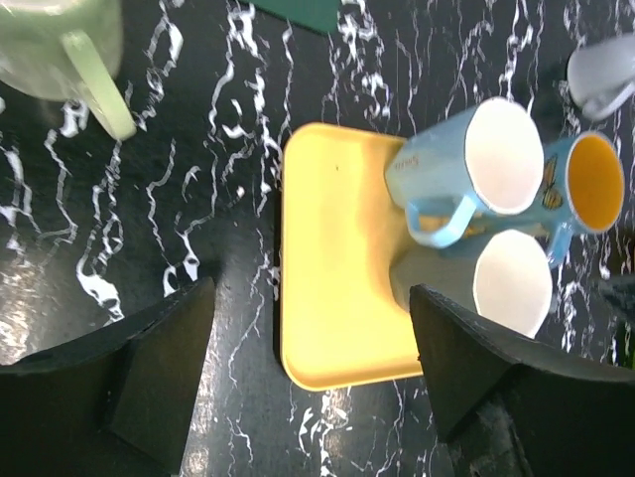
The sideways direction that takes the gripper toward the green mug is left.
to line up with the gripper, the handle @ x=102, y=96 should go in the frame to the right.
